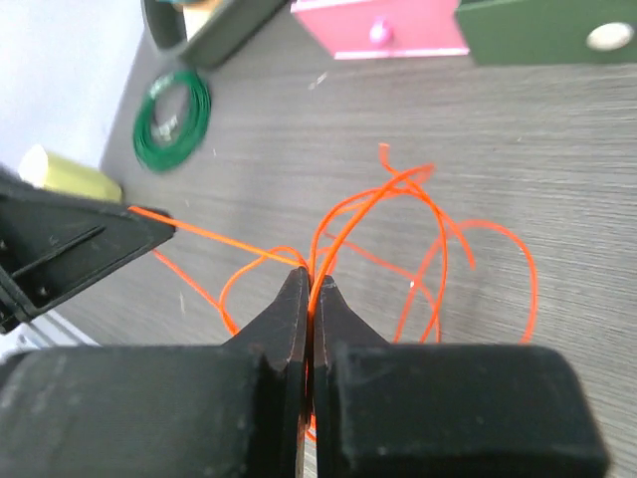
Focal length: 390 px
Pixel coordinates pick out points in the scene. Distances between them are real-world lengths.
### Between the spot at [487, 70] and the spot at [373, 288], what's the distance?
0.197 m

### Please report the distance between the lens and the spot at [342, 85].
0.389 m

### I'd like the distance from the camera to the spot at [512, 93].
0.294 m

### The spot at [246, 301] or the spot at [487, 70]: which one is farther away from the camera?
the spot at [246, 301]

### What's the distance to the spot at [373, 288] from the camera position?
0.323 m

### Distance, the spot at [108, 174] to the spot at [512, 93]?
0.584 m

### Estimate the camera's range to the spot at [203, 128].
0.501 m

